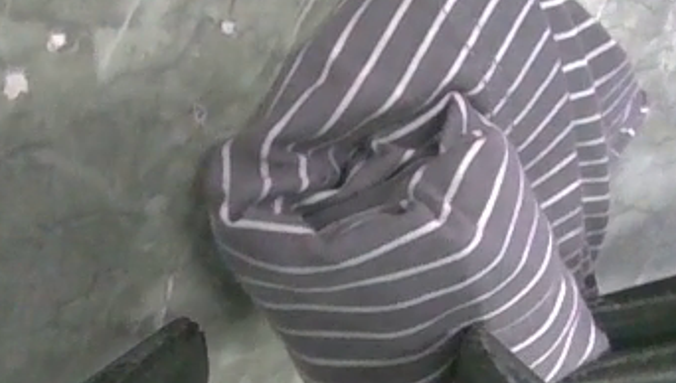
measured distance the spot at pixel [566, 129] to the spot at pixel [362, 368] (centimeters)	7
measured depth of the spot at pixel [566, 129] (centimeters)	18
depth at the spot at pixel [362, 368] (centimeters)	15
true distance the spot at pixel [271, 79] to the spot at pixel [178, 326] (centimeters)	5
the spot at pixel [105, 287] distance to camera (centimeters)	15
